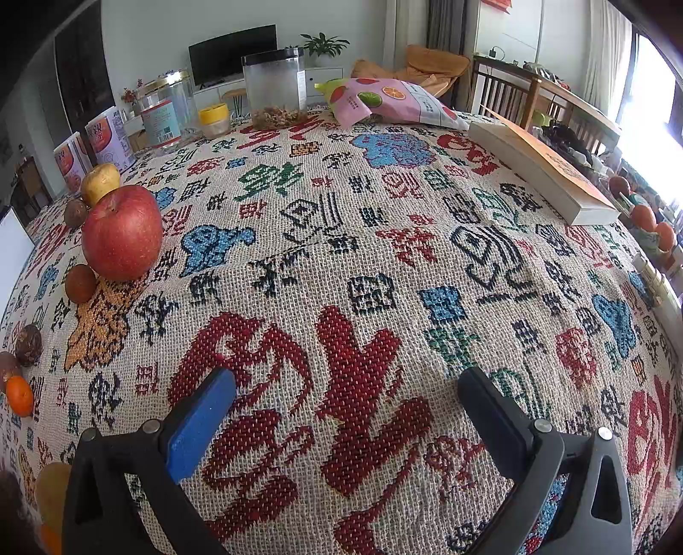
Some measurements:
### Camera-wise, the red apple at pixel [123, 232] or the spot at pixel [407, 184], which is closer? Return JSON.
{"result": "red apple at pixel [123, 232]"}

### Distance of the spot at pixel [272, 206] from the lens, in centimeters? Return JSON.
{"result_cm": 17.7}

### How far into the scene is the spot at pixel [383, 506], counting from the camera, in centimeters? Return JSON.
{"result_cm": 7.6}

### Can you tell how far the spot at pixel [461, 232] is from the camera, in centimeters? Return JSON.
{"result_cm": 14.7}

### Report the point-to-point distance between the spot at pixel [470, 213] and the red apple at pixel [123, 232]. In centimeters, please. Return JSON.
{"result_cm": 23.6}

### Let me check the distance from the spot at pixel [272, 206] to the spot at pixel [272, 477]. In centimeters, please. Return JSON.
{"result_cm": 16.6}

